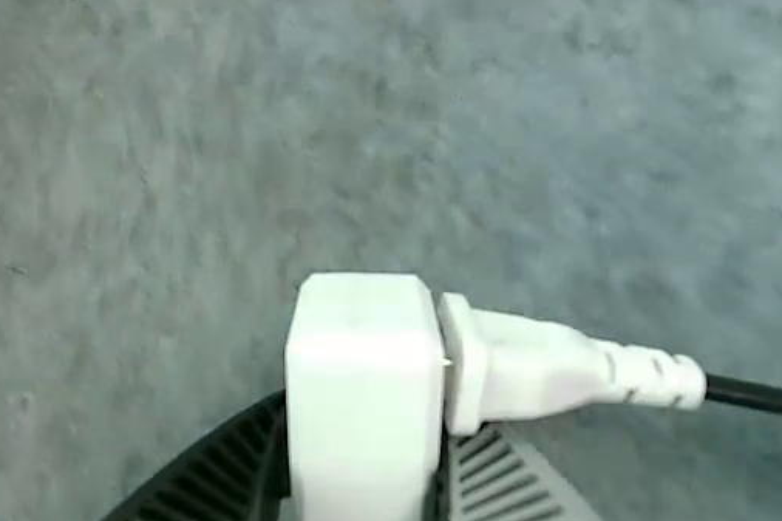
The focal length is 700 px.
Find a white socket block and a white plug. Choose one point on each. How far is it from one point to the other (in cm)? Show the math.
White socket block: at (362, 350), depth ≈ 9.9 cm
White plug: at (521, 367), depth ≈ 10.3 cm
Gap in the image plane ≈ 2.4 cm
Depth gap = 10.3 − 9.9 = 0.4 cm
Total distance = √(gap in the image plane² + depth gap²) = √(2.4² + 0.4²) = 2.4 cm
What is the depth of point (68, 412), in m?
0.20
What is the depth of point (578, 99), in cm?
14.3
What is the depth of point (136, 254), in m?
0.19
